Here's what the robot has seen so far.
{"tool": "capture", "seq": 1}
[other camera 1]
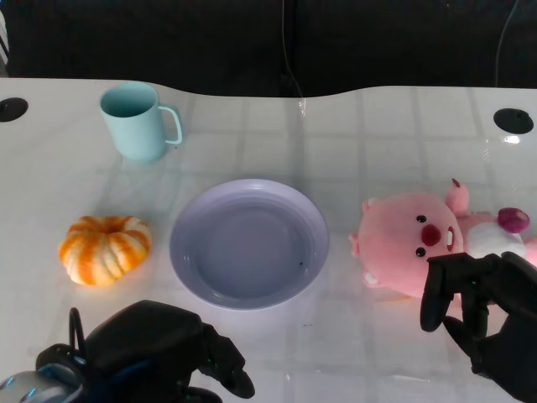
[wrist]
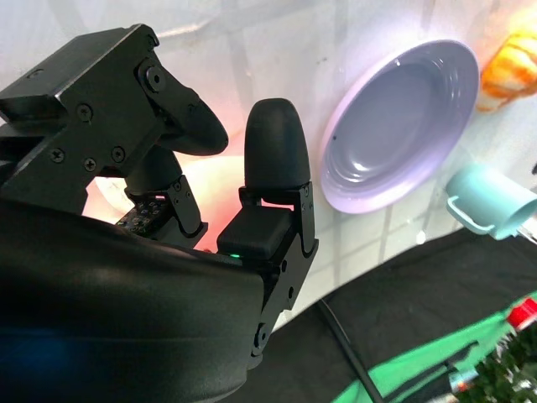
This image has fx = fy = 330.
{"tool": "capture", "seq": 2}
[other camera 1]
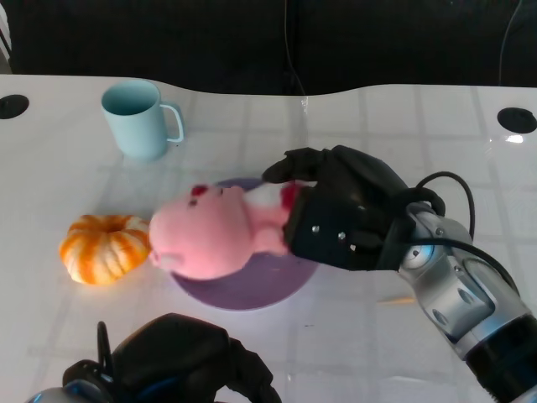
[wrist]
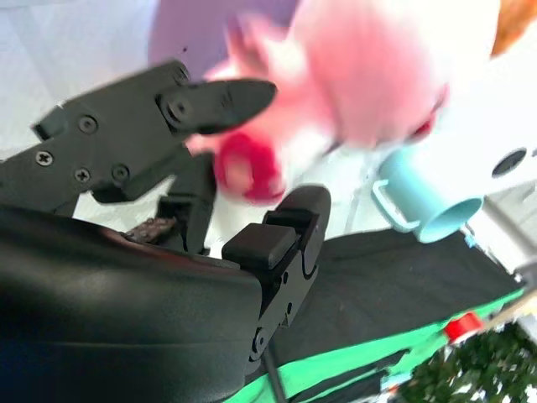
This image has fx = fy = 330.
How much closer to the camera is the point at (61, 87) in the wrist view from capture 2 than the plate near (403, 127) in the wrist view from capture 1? 15 centimeters
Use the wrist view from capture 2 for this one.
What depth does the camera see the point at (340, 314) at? 72 centimeters
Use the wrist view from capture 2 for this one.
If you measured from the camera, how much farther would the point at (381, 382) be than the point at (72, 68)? 90 centimeters
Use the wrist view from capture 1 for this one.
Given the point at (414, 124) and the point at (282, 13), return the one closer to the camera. the point at (282, 13)
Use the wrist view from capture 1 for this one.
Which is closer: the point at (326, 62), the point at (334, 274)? the point at (326, 62)
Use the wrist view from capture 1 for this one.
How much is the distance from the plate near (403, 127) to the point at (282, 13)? 20 centimeters
